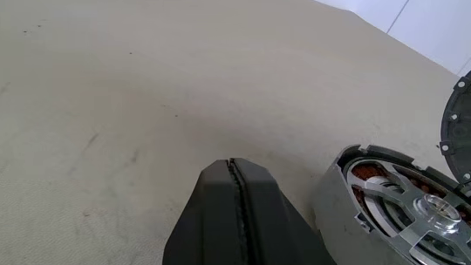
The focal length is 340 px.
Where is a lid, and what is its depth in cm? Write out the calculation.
Position in the image: (456, 119)
Opposite edges: (455, 84), (455, 178)
Size in pixels = 178 − 84 = 94 px
Real size ≈ 4.6 cm
Depth = focal length × real size / size in pixels = 340 × 4.6 / 94 = 16.6 cm
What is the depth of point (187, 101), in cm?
22.4
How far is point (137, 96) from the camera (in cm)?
21.1
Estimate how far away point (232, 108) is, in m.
0.235
